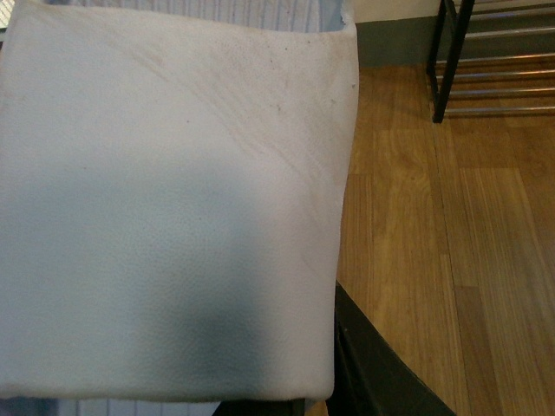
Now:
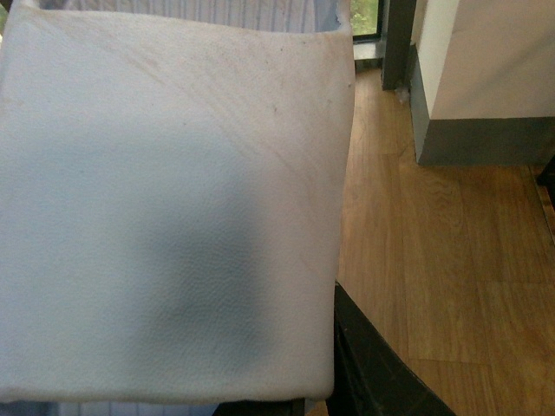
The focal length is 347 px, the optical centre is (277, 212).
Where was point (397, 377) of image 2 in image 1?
on the gripper
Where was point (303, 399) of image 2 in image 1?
on the gripper
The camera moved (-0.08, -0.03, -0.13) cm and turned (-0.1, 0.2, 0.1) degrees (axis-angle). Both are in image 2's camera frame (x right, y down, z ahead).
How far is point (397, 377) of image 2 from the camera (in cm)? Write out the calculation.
In image 1: it moves with the camera, so can't triangulate
Depth by eye ≈ 6.3 cm
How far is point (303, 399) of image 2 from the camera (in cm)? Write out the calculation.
In image 1: it moves with the camera, so can't triangulate
Depth by eye ≈ 5.8 cm
